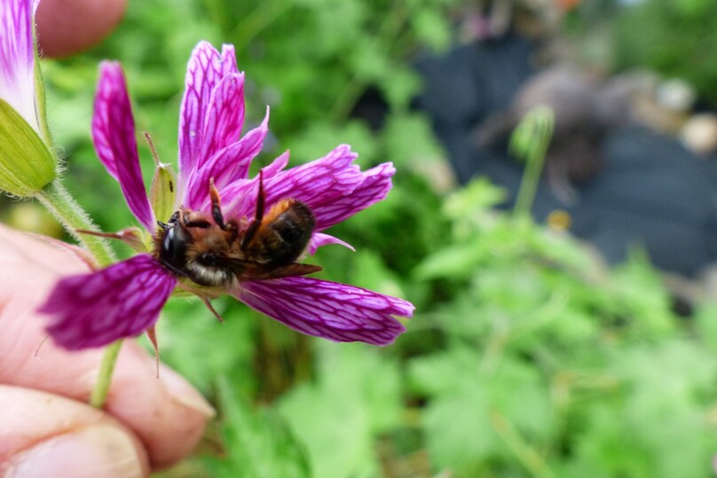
> Would you mind estimating how wide the purple flower seen at [224, 223] is (cm)? Format: JSON
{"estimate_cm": 2.3}
> How wide does the magenta petal seen at [328, 309] measure (cm)? Format: JSON
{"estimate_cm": 0.4}
> What size is the magenta petal seen at [328, 309] along its longest edge (cm)? Format: JSON
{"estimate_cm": 1.3}
> Need to know how long the bee is before moving on. Report lengths in cm. Format: JSON
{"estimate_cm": 1.1}
